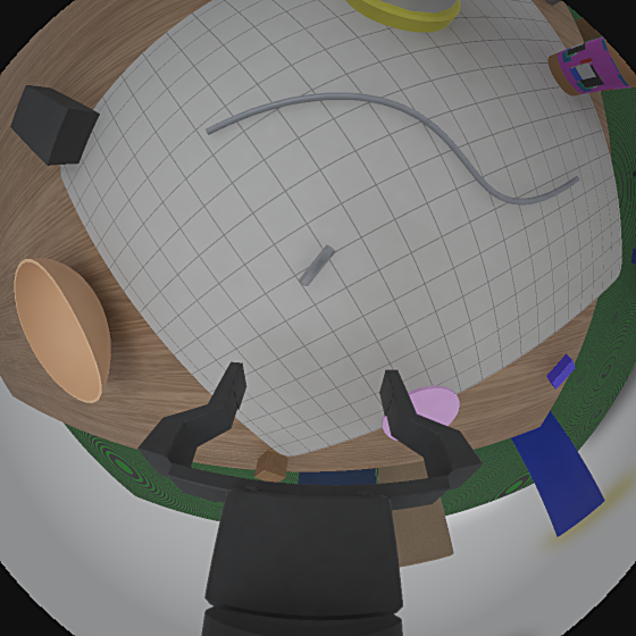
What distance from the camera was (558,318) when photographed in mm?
184

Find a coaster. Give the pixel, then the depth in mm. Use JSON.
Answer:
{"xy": [432, 404], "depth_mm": 230}

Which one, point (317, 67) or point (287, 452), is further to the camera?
point (287, 452)

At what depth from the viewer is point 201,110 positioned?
120 millimetres

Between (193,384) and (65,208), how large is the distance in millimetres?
244

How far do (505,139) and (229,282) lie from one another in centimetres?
24.8

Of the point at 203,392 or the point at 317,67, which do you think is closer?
the point at 317,67

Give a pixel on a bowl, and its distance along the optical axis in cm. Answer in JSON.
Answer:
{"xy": [61, 326], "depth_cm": 19.3}

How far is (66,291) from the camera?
12.6cm

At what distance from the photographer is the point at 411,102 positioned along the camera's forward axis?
11.6 centimetres

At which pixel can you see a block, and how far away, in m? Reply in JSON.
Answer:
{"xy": [272, 467], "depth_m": 0.263}

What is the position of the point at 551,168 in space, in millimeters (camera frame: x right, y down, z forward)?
(203, -130, 119)

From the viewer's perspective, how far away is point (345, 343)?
202 mm

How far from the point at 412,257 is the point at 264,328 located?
0.128 meters

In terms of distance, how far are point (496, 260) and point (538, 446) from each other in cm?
221.2

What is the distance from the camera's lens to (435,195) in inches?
5.75

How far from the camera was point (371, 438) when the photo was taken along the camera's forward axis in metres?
0.263

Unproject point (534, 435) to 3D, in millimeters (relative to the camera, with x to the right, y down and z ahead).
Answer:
(1784, 969, 1337)

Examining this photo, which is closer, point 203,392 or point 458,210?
point 458,210

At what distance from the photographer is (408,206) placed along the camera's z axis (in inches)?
5.96
